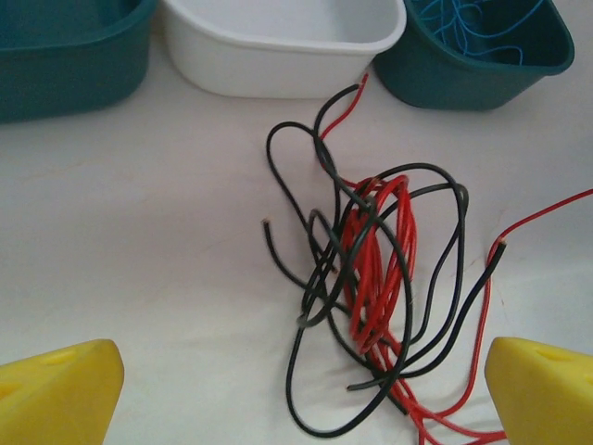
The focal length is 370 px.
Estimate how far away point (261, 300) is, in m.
0.208
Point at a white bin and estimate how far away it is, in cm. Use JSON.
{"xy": [254, 48], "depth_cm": 20.2}
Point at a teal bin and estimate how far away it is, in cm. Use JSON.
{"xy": [75, 55], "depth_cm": 16.4}
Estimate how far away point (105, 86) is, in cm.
19.6
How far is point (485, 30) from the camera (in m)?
0.366
